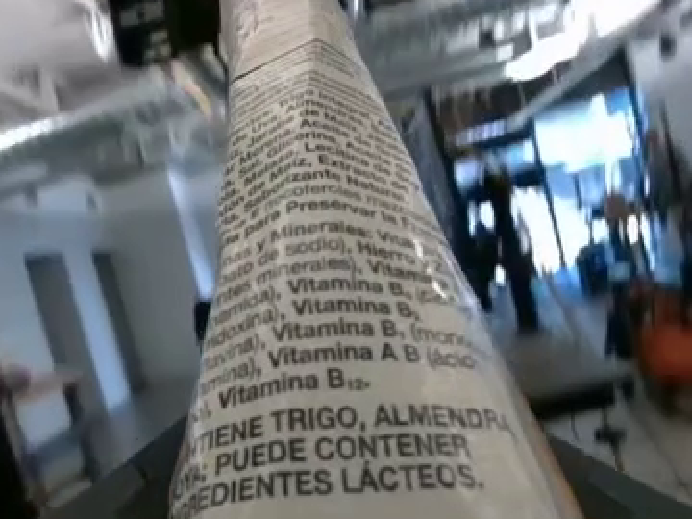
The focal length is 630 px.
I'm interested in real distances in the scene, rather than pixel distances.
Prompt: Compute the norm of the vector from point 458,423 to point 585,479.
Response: Roughly 0.02m in a straight line.

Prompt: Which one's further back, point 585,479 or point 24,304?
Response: Point 24,304 is deeper.

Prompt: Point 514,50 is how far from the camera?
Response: Roughly 5.29m from the viewpoint.

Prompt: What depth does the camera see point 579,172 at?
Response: I'd estimate 5.00m.

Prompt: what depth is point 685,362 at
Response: About 3.79m.

